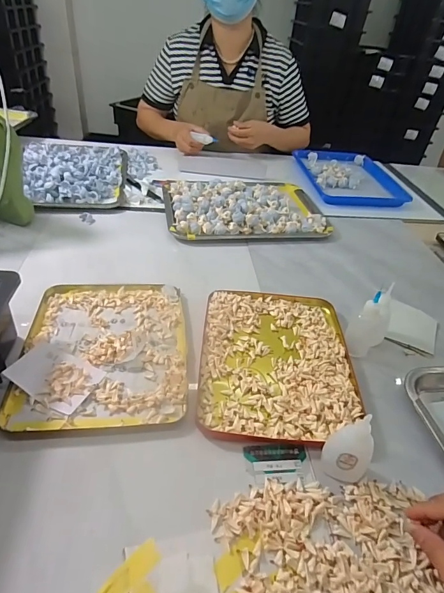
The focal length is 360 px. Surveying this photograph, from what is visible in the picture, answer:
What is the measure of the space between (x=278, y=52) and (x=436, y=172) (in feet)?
2.506

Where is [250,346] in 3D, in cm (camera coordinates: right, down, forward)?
(4.0, 7.0, 50.1)

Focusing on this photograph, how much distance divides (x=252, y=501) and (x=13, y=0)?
7.254 feet

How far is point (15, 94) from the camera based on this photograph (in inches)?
68.55

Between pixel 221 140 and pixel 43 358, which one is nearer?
pixel 43 358

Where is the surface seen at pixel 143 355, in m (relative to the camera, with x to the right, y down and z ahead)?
(-0.103, 0.077, 0.469)

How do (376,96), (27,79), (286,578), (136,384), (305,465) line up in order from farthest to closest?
(376,96)
(27,79)
(136,384)
(305,465)
(286,578)

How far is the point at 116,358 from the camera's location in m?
0.457

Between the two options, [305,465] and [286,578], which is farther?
[305,465]

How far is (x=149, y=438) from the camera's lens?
1.263 ft

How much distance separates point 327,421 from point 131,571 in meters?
0.245

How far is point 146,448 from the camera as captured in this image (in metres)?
0.377

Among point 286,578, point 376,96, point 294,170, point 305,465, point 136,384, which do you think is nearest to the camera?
point 286,578

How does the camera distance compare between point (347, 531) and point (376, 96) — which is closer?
point (347, 531)

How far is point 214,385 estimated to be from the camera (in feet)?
1.455

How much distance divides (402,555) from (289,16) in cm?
251.2

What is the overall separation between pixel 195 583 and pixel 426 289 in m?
0.610

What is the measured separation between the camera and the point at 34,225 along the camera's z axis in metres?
0.680

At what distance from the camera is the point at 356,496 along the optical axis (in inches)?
14.07

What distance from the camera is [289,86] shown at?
3.484 feet

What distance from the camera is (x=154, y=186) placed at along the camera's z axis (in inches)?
33.69

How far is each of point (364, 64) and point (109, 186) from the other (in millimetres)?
1814

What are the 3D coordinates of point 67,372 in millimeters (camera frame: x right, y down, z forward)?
(-184, 91, 427)
